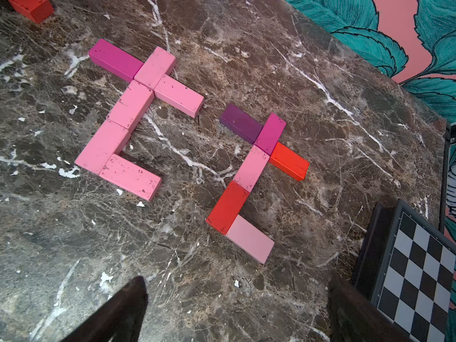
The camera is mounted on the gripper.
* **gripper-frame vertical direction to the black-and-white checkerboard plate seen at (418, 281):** Down.
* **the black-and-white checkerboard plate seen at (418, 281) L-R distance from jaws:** 25.8 centimetres to the right.
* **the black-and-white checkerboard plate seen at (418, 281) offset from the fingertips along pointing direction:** 12.1 centimetres.
